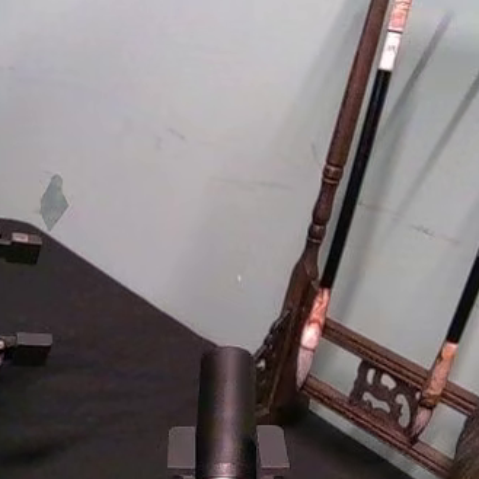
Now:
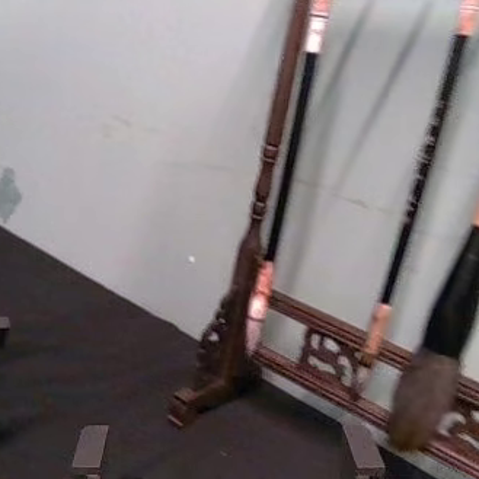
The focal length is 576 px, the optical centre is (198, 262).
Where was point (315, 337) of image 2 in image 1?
[370, 371]
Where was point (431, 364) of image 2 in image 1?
out of view
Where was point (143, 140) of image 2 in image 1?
[195, 154]
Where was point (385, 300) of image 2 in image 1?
[451, 338]
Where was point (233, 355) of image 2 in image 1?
[280, 384]
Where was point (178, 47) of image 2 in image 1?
[237, 60]
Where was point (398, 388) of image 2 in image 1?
[462, 434]
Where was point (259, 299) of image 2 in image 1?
[313, 327]
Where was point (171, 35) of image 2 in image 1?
[230, 47]
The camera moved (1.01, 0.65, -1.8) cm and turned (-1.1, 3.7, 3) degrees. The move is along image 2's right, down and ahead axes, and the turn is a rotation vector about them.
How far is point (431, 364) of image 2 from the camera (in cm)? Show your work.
In image 1: out of view, so can't triangulate
Estimated depth ≈ 31.3 cm
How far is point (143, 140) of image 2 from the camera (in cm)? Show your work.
In image 1: (195, 154)
Lens distortion: small
Without the rotation = (195, 154) rotated by (1.1, -3.7, -3) degrees = (152, 143)
Parallax in x = 152 - 143 = 9 px, too small to triangulate
Estimated depth ≈ 56.1 cm
